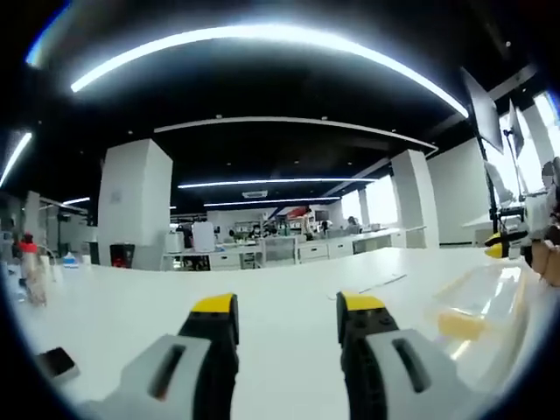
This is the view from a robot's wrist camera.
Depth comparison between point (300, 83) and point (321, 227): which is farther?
point (321, 227)
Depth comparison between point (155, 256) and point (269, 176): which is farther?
point (269, 176)
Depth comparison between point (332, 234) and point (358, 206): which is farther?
point (358, 206)
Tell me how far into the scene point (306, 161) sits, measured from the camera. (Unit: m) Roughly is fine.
4.2 metres
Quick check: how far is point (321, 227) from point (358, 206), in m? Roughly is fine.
1.5 metres
